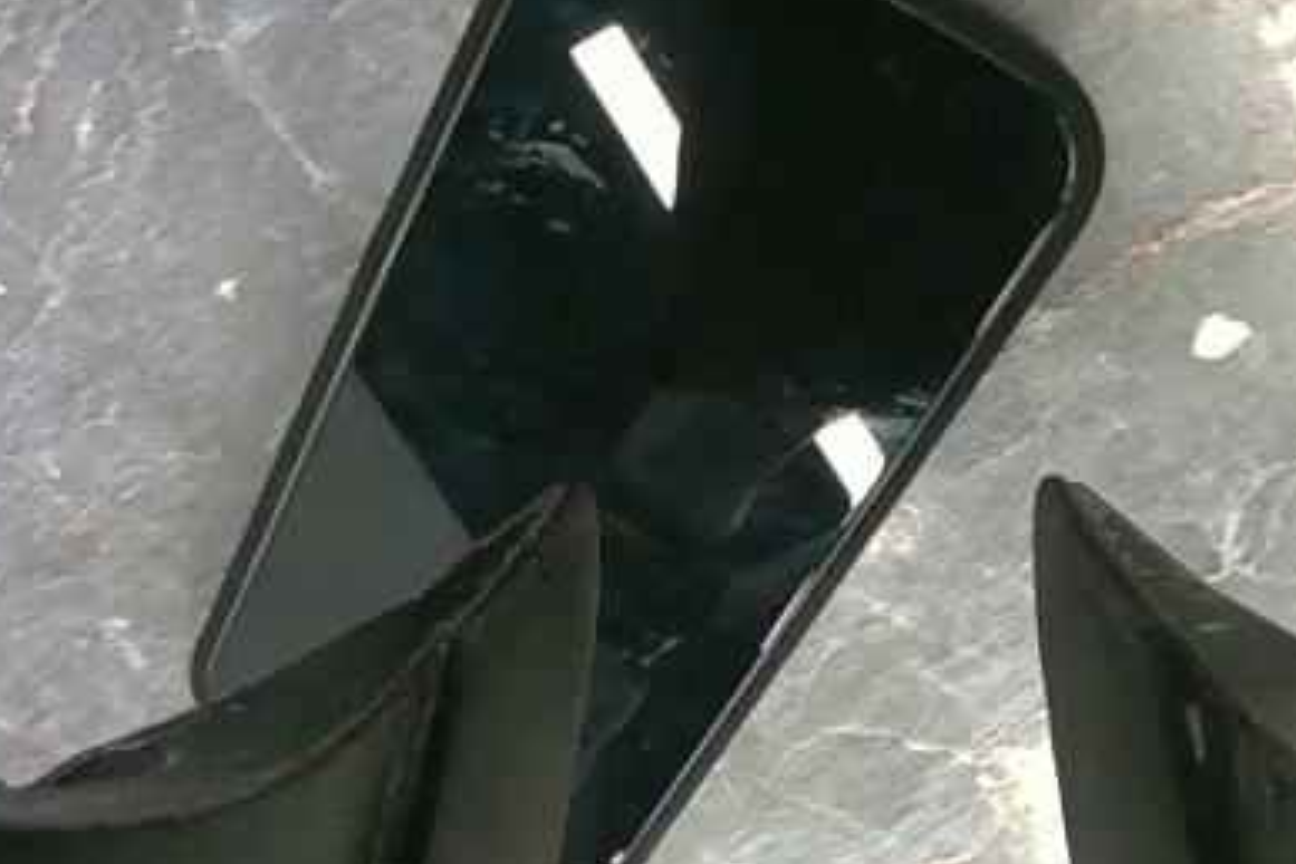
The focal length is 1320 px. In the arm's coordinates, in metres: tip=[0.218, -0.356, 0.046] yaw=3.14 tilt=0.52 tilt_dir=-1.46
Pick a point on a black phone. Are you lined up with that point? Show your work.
Black phone: at (681, 313)
Where the gripper would land: (829, 428)
Gap right in the image ≈ -0.018 m
Gap up in the image ≈ 0.016 m
Image right, in the arm's axes = (cos(yaw), sin(yaw)) = (cos(3.14), sin(3.14)) = (-1.000, 0.002)
Image up, in the arm's axes = (-sin(yaw), cos(yaw)) = (-0.002, -1.000)
Move = gap right × image right + gap up × image up = -0.018 × (-1.000, 0.002) + 0.016 × (-0.002, -1.000) = (0.018, -0.016) m
New position = tip + move = (0.218, -0.356) + (0.018, -0.016) = (0.236, -0.372) m
Length of the move = √(0.018² + (-0.016)²) = 0.024 m
Lined up (within 0.02 m)? 0.024 ≥ 0.02, so no
